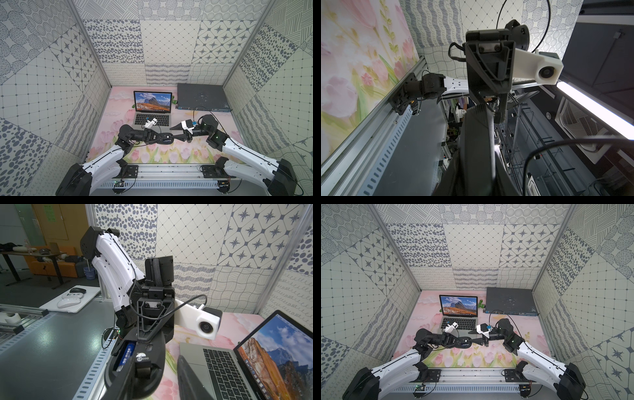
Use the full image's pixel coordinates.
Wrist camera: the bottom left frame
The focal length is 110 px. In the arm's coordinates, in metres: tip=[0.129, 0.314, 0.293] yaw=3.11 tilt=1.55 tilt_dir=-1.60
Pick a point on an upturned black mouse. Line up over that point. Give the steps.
Upturned black mouse: pixel (157, 345)
Going straight down, the gripper lands at: (154, 372)
Error right in the image ≈ 0.003 m
Error up in the image ≈ 0.029 m
Image right, in the arm's axes = (cos(yaw), sin(yaw)) = (cos(3.11), sin(3.11)) = (-1.000, 0.032)
Image up, in the arm's axes = (-sin(yaw), cos(yaw)) = (-0.032, -1.000)
Move = error right · image right + error up · image up = 0.003 · (-1.000, 0.032) + 0.029 · (-0.032, -1.000) = (-0.004, -0.029) m
Goal = tip + move = (0.129, 0.314) + (-0.004, -0.029) = (0.125, 0.285) m
Distance to move = √((-0.004)² + (-0.029)²) = 0.029 m
Lined up before the move (within 0.02 m)? 0.029 ≥ 0.02, so no
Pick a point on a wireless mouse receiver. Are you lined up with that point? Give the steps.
Wireless mouse receiver: pixel (143, 361)
Going straight down, the gripper lands at: (154, 372)
Error right in the image ≈ -0.010 m
Error up in the image ≈ 0.005 m
Image right, in the arm's axes = (cos(yaw), sin(yaw)) = (cos(3.11), sin(3.11)) = (-1.000, 0.032)
Image up, in the arm's axes = (-sin(yaw), cos(yaw)) = (-0.032, -1.000)
Move = error right · image right + error up · image up = -0.010 · (-1.000, 0.032) + 0.005 · (-0.032, -1.000) = (0.010, -0.005) m
Goal = tip + move = (0.129, 0.314) + (0.010, -0.005) = (0.139, 0.309) m
Distance to move = √(0.010² + (-0.005)²) = 0.011 m
Lined up (within 0.02 m)? 0.011 < 0.02, so yes
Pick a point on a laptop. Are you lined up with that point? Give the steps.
Laptop: pixel (220, 365)
Going straight down, the gripper lands at: (154, 372)
Error right in the image ≈ 0.255 m
Error up in the image ≈ 0.186 m
Image right, in the arm's axes = (cos(yaw), sin(yaw)) = (cos(3.11), sin(3.11)) = (-1.000, 0.032)
Image up, in the arm's axes = (-sin(yaw), cos(yaw)) = (-0.032, -1.000)
Move = error right · image right + error up · image up = 0.255 · (-1.000, 0.032) + 0.186 · (-0.032, -1.000) = (-0.261, -0.178) m
Goal = tip + move = (0.129, 0.314) + (-0.261, -0.178) = (-0.132, 0.136) m
Distance to move = √((-0.261)² + (-0.178)²) = 0.316 m
Lined up (within 0.02 m)? 0.316 ≥ 0.02, so no
